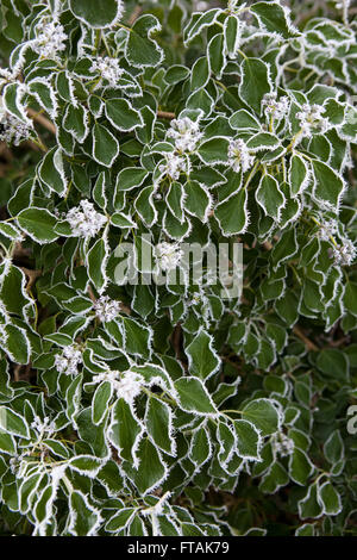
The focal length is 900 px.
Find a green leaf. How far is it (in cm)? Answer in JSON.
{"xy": [125, 431], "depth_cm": 83.4}
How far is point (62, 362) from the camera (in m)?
0.914
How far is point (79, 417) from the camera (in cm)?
91.1
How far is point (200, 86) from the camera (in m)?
0.952
